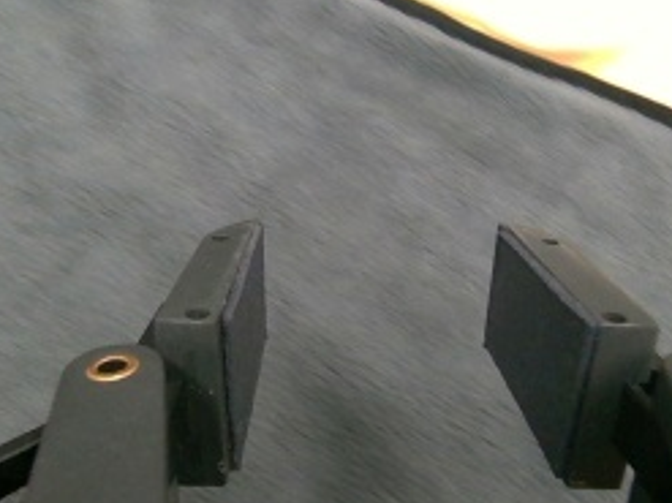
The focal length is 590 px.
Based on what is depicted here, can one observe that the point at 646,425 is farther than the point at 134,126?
No

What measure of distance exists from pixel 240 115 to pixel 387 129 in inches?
1.95

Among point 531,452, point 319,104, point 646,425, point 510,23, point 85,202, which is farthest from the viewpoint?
point 510,23

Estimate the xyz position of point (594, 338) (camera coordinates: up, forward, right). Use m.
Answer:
(-0.011, 0.075, 0.033)

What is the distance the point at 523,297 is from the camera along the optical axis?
9.6 cm

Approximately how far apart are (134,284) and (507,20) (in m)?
0.179

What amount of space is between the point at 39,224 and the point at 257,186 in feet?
0.206

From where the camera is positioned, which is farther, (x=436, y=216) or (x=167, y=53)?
(x=167, y=53)

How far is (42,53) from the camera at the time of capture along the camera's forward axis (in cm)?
20.5

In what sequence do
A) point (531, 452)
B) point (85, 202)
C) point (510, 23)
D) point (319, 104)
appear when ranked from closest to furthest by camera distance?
point (531, 452) < point (85, 202) < point (319, 104) < point (510, 23)

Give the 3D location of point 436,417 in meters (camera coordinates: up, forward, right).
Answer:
(-0.041, 0.145, 0.025)

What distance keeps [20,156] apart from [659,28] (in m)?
0.253

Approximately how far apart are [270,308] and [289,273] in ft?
0.040

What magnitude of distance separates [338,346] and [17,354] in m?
0.080

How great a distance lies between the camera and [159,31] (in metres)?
0.218

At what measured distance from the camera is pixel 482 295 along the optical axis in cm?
16.6

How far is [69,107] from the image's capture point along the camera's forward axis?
19.2 cm

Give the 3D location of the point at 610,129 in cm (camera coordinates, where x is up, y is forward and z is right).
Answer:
(4.4, 21.1, 9.8)

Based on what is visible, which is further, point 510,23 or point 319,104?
point 510,23

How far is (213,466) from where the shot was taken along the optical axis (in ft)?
0.257

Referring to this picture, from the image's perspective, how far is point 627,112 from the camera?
0.711 feet

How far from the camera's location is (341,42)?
0.225 m

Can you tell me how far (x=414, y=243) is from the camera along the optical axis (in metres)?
0.174
